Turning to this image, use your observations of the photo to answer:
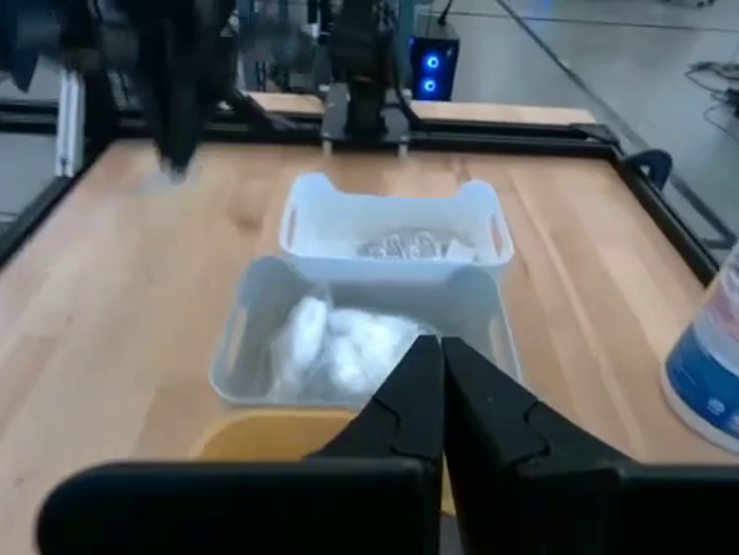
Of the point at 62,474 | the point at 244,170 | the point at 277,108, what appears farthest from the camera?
the point at 277,108

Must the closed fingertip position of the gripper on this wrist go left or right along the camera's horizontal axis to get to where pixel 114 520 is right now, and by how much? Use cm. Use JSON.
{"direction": "left", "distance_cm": 3.4}

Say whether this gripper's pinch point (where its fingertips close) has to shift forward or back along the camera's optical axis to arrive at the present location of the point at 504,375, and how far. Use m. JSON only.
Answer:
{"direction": "back", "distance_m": 0.025}

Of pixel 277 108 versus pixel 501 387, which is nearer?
pixel 501 387

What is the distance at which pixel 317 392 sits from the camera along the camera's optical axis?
340 mm

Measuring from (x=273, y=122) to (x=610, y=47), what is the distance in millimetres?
4459

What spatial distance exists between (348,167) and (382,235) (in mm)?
176

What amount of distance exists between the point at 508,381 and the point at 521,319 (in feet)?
1.327

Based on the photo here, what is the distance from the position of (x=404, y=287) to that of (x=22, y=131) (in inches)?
24.49

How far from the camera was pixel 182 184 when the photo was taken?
626 mm

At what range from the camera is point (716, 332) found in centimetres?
33.9

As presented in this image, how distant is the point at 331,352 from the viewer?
1.169 ft

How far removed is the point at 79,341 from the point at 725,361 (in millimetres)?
503

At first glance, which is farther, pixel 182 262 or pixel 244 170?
pixel 244 170

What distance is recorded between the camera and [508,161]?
71.2 centimetres

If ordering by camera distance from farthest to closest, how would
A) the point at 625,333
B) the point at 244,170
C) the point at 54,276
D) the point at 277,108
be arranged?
the point at 277,108 > the point at 244,170 > the point at 54,276 > the point at 625,333

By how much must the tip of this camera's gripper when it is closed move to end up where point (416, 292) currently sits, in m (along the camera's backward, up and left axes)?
(-0.306, 0.006, -0.023)

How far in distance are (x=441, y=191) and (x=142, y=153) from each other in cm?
40.2

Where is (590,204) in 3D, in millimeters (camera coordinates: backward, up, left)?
(-631, 95, -287)

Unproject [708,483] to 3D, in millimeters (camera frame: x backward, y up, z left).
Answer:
(-33, -14, -24)

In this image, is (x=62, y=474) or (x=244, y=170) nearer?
(x=62, y=474)

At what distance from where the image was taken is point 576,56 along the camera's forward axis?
3.878m

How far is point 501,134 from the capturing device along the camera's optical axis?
2.467 feet

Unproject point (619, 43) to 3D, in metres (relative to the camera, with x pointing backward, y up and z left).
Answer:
(-4.248, 2.059, -2.209)

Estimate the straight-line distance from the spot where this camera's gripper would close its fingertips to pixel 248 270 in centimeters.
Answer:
29.6

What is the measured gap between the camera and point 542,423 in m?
0.067

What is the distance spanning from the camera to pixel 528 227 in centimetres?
58.6
